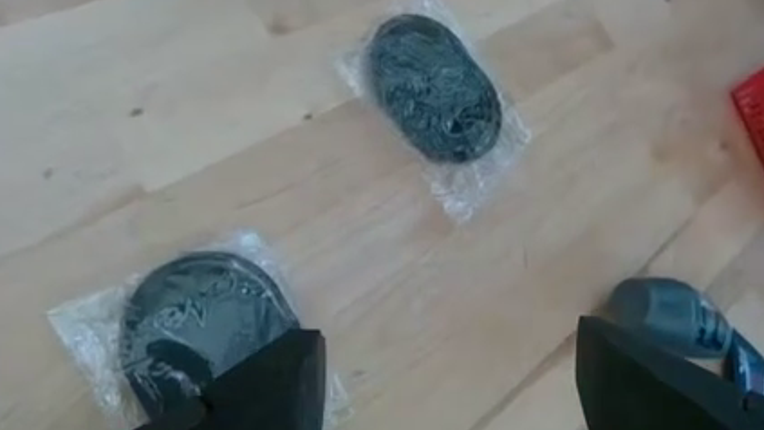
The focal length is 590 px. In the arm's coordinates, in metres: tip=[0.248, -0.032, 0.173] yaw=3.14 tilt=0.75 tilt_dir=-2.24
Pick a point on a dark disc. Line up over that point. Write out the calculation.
Dark disc: at (434, 91)
Spot straight below the gripper: (218, 352)
Error right in the picture ≈ 0.117 m
Error up in the picture ≈ 0.153 m
Picture right, in the arm's axes = (cos(yaw), sin(yaw)) = (cos(3.14), sin(3.14)) = (-1.000, 0.002)
Picture up, in the arm's axes = (-sin(yaw), cos(yaw)) = (-0.002, -1.000)
Move = error right × picture right + error up × picture up = 0.117 × (-1.000, 0.002) + 0.153 × (-0.002, -1.000) = (-0.117, -0.153) m
Goal = tip + move = (0.248, -0.032) + (-0.117, -0.153) = (0.131, -0.185) m
Distance to move = √((-0.117)² + (-0.153)²) = 0.193 m
Lined up already (within 0.02 m)? 0.193 ≥ 0.02, so no
